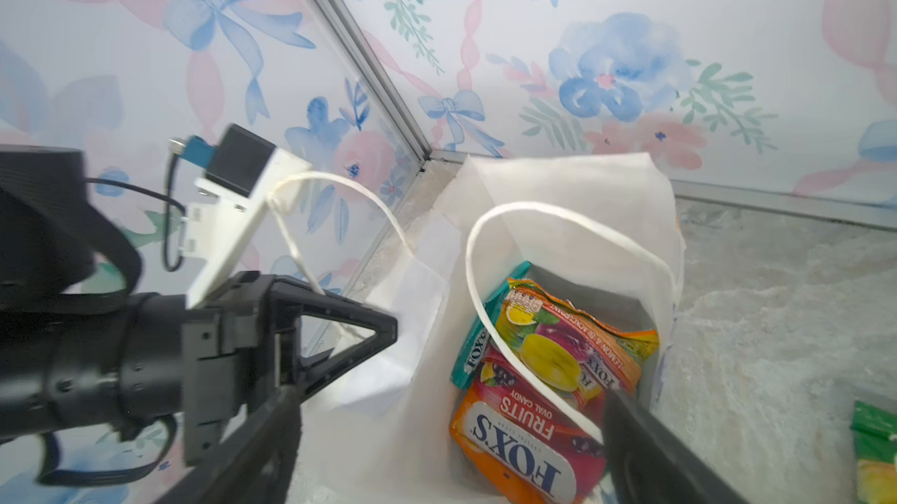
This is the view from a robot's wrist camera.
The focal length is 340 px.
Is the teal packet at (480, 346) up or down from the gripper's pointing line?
down
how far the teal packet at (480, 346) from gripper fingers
around 22 cm
